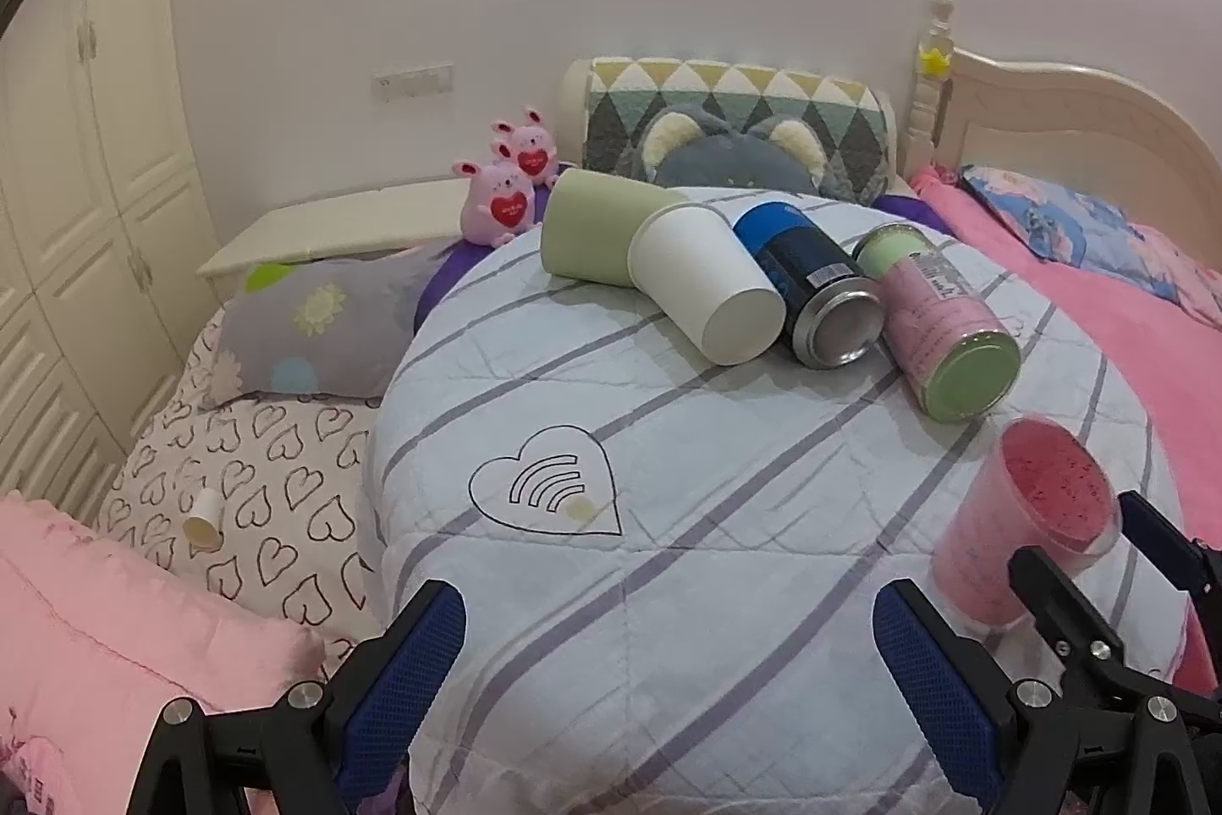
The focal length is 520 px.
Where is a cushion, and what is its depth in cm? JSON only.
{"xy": [331, 325], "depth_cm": 84.0}
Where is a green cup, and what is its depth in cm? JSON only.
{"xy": [594, 214], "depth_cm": 30.2}
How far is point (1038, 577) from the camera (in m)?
0.13
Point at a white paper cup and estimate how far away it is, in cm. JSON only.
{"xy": [688, 261], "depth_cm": 27.3}
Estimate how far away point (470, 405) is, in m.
0.26
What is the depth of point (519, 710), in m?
0.16
